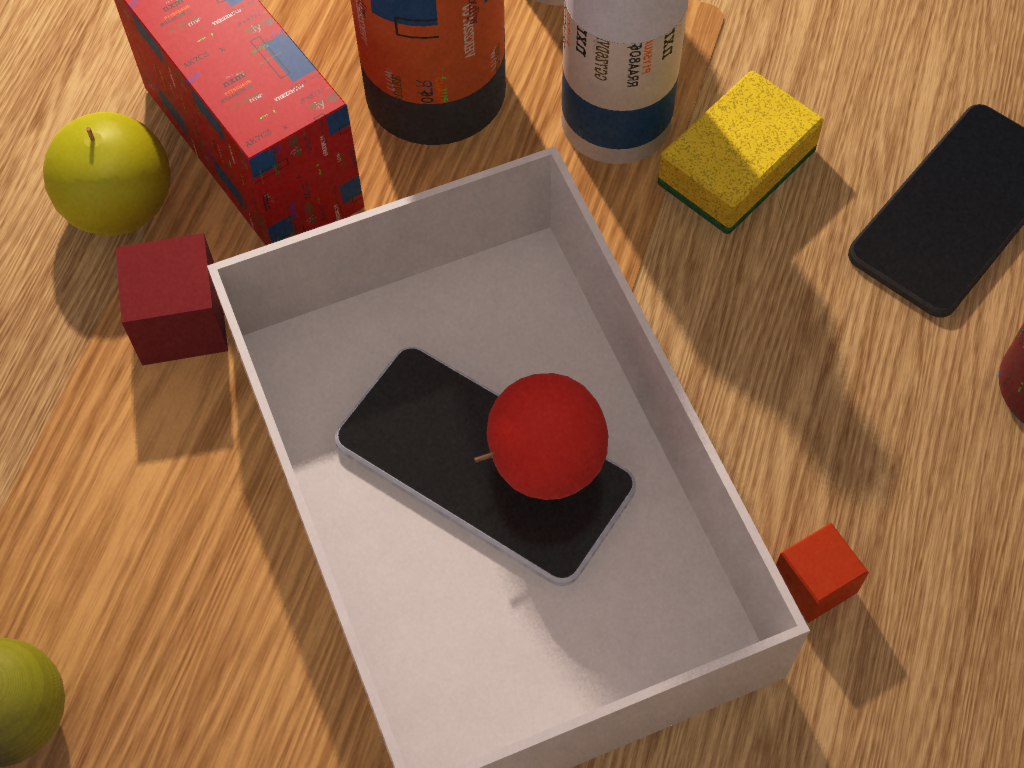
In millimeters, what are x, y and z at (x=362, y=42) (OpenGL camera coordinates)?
(-86, 197, -873)

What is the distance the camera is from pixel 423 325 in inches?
33.99

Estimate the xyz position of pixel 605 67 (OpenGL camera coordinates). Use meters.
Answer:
(0.052, 0.176, -0.840)

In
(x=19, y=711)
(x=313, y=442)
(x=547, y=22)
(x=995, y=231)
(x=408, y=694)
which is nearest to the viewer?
(x=19, y=711)

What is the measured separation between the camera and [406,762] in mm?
748

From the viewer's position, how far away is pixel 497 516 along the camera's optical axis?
0.799m

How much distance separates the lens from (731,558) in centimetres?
77.1

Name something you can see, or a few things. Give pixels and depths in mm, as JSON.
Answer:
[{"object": "box", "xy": [249, 110], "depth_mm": 816}]

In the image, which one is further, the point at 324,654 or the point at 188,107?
the point at 188,107

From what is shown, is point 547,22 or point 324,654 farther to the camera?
point 547,22

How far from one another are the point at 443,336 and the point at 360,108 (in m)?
0.173

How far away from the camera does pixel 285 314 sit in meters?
0.860

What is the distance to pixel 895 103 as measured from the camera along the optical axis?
938 millimetres

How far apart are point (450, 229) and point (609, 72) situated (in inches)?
4.90

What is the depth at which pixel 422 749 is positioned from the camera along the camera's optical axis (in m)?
0.751

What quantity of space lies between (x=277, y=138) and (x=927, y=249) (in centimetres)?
37.7

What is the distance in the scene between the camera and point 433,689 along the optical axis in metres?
0.765

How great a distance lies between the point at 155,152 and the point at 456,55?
18.0cm
